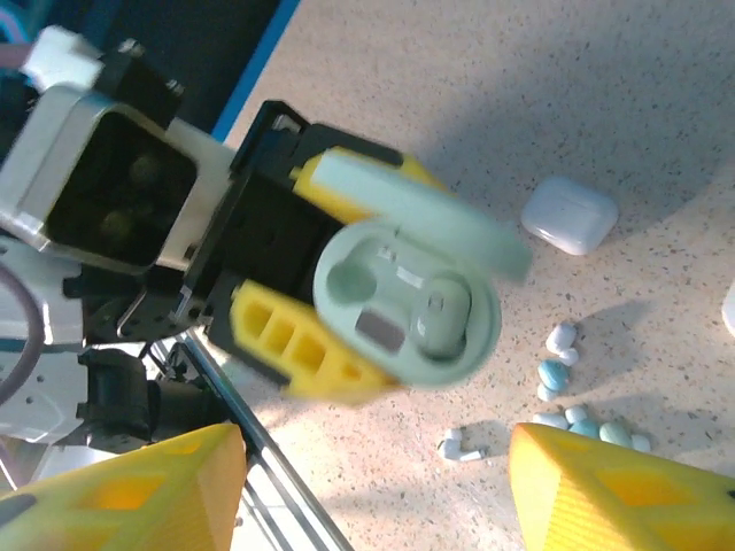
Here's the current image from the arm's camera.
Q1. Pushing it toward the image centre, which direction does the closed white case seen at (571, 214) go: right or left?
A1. Left.

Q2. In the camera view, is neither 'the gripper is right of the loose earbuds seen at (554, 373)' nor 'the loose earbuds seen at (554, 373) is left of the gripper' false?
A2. No.

